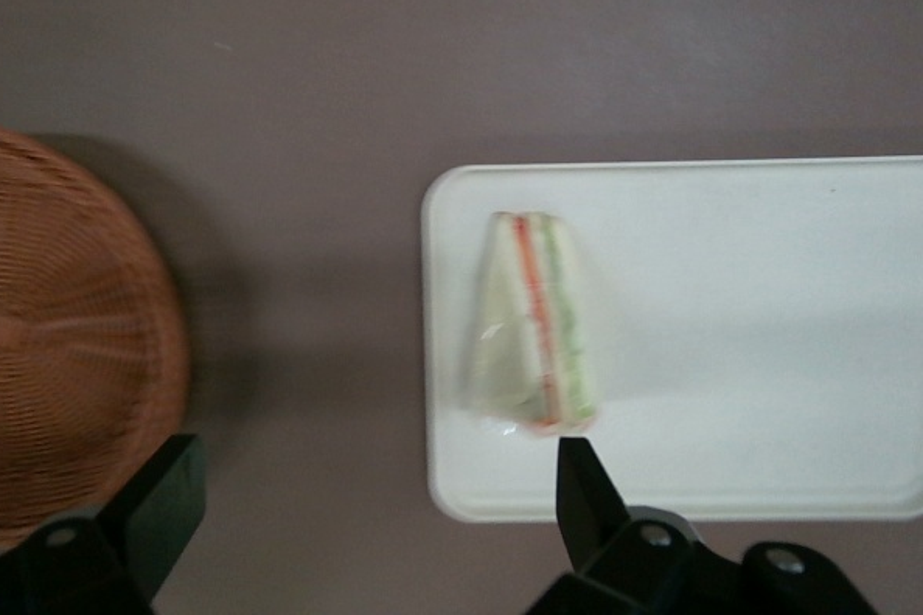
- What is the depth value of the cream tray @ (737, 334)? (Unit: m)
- 0.429 m
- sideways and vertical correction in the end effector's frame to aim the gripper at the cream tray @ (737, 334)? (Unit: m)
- right 0.233 m, down 0.052 m
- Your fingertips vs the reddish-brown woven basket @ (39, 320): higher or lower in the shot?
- lower
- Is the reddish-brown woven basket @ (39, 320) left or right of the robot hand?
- left
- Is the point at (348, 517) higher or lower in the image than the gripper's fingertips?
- lower
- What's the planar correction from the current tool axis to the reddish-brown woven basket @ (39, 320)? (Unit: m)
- left 0.269 m, down 0.043 m
